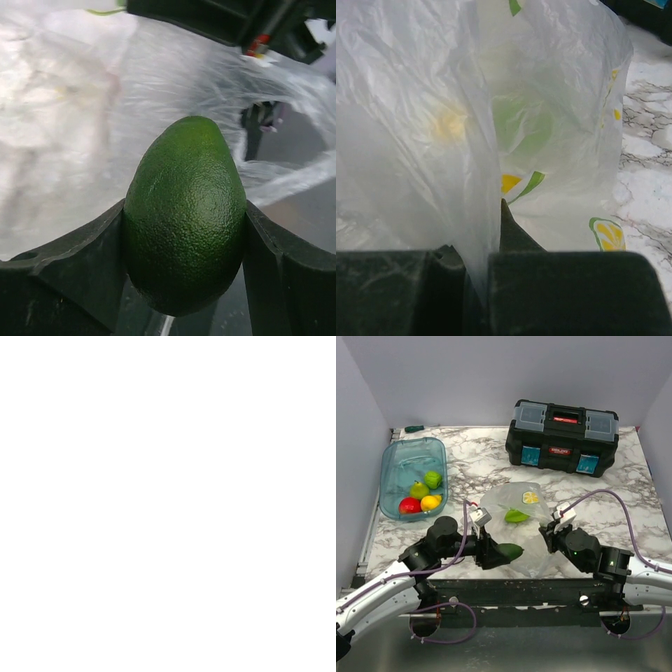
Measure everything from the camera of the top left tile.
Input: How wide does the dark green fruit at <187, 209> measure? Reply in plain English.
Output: Around 5.4 cm across.
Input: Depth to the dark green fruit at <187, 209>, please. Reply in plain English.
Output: The depth is 10.8 cm.
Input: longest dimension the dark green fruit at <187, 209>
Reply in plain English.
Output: Somewhere around 9.4 cm.
